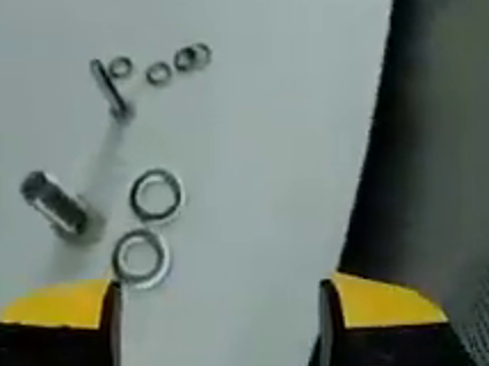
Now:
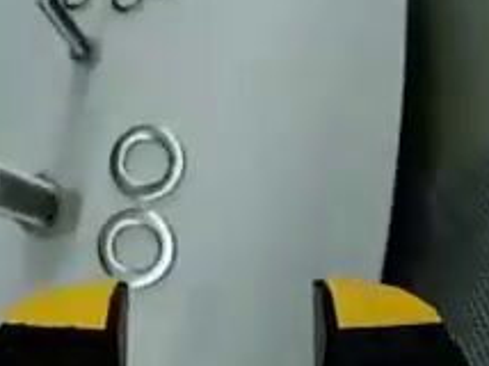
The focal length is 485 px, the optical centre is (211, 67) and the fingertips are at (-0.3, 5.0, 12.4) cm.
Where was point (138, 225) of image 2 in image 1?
[145, 242]
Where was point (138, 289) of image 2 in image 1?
[139, 291]
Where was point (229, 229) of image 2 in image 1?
[215, 253]
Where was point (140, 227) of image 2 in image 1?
[147, 244]
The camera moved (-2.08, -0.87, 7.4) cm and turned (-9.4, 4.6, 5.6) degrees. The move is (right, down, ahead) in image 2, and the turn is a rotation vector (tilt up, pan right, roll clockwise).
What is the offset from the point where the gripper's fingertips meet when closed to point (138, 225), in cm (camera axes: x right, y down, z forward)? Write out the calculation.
Same point in image 1: (145, 242)
Lens distortion: too large to triangulate
Estimated depth ~ 21.6 cm
Right of the camera ~ -3.4 cm
Down from the camera ~ 7.4 cm
Offset = (right, down, depth) - fingertips = (-3.4, 7.4, 21.6) - (-0.3, 5.0, 12.4) = (-3.1, 2.4, 9.2) cm
Between the fingers? no
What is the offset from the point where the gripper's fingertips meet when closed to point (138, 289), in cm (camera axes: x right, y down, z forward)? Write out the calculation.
Same point in image 1: (139, 291)
Lens distortion: too large to triangulate
Estimated depth ~ 20.4 cm
Right of the camera ~ -3.4 cm
Down from the camera ~ 10.2 cm
Offset = (right, down, depth) - fingertips = (-3.4, 10.2, 20.4) - (-0.3, 5.0, 12.4) = (-3.1, 5.2, 8.0) cm
Between the fingers? no
